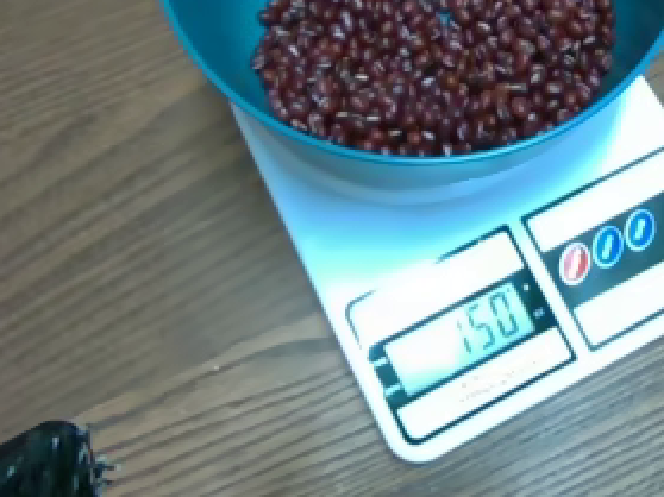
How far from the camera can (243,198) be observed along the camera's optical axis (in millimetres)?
328

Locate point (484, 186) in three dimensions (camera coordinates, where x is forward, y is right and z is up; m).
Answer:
(0.285, 0.057, 0.023)

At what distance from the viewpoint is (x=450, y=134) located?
0.26 meters

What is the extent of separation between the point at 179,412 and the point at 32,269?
0.09m

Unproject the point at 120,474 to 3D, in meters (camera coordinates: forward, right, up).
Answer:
(0.307, -0.075, -0.082)

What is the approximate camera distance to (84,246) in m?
0.33

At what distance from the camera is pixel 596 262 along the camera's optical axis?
281mm

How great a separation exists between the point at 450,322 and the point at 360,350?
1.35 inches

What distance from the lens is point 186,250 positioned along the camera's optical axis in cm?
32.6

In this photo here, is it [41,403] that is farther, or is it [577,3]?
[41,403]

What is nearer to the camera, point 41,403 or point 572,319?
point 572,319

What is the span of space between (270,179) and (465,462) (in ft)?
0.42

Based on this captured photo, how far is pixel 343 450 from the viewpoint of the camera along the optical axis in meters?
0.30

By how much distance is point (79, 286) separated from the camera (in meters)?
0.33

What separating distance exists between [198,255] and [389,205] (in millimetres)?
83

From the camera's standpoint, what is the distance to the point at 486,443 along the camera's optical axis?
28.8 cm

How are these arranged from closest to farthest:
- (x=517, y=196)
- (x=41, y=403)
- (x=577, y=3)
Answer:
1. (x=577, y=3)
2. (x=517, y=196)
3. (x=41, y=403)

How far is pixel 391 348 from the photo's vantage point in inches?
11.21

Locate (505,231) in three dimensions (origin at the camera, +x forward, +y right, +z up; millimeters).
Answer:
(286, 66, 6)

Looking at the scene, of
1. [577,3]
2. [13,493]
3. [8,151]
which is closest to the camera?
[13,493]

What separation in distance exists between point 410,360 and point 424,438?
0.03 m

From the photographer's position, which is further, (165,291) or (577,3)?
(165,291)

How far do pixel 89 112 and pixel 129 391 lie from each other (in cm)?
12.0
